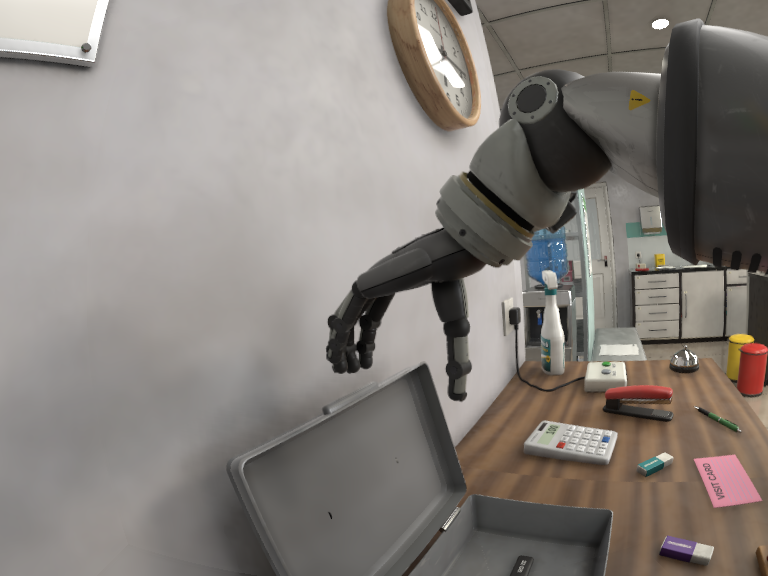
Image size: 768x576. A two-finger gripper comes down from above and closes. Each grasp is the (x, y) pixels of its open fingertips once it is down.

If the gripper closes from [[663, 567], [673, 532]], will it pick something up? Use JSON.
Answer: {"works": true}

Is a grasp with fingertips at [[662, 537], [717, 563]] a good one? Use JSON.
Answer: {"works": true}

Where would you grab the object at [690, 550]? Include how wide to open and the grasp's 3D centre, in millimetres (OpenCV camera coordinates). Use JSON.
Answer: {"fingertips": [[678, 574], [690, 533]], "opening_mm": 70, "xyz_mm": [317, 279, 238]}

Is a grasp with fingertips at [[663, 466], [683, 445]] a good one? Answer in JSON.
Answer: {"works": false, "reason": "finger_hits_object"}

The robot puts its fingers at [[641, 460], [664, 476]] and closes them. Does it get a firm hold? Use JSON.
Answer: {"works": true}

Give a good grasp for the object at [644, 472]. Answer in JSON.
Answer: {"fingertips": [[634, 475], [674, 459]]}

